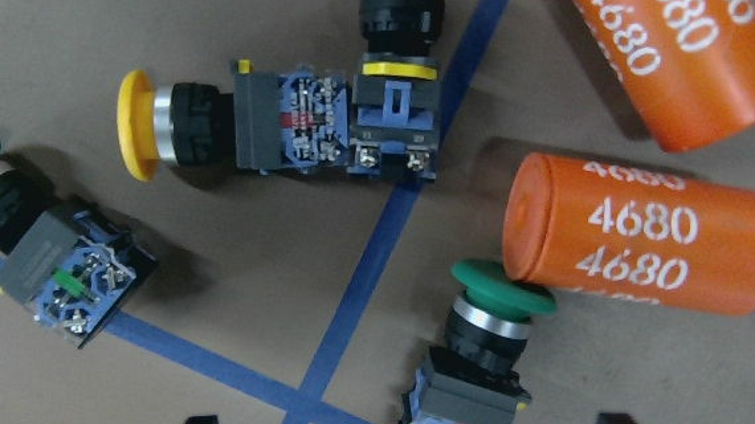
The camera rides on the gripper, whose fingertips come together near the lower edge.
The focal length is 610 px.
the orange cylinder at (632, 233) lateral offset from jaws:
7.2 cm right
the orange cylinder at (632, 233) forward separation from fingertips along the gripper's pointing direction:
3.6 cm
